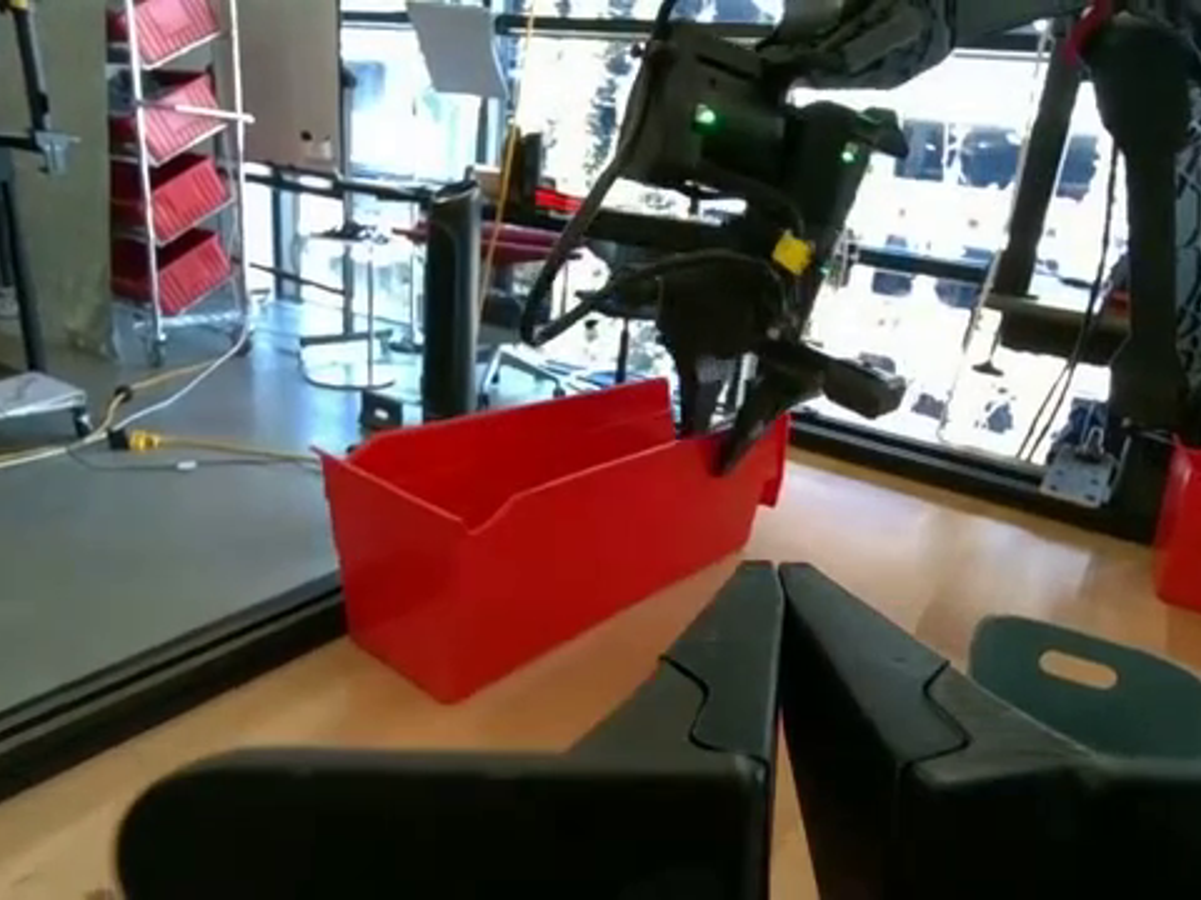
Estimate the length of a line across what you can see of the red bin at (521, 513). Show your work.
True size ≈ 14.0 cm
Edges: (543, 404), (587, 625)
Size in the image = √((587 - 543)² + (625 - 404)²) = 225 px
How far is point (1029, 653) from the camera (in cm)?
41.3
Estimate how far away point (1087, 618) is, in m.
0.563
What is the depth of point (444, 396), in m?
2.570
